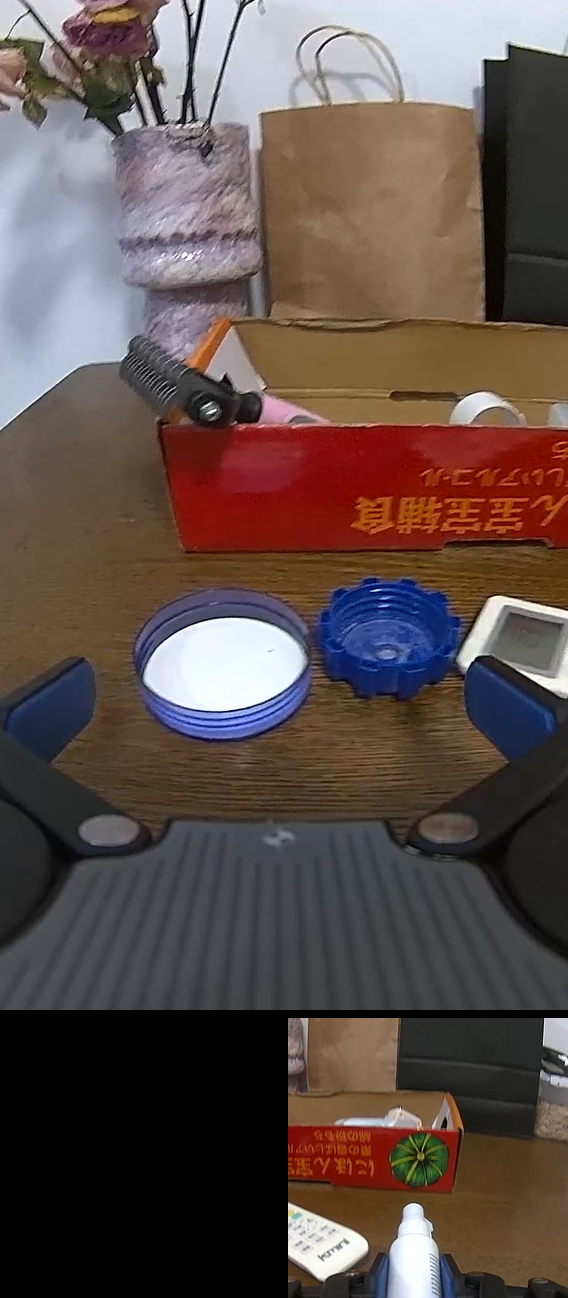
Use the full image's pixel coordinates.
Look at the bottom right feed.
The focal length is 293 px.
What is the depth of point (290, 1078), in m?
0.53
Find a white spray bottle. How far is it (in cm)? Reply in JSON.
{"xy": [415, 1285], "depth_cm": 11.4}
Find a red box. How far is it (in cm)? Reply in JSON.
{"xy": [331, 1159], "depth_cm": 29.1}
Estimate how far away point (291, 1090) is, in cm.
55.1
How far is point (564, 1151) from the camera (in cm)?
46.2
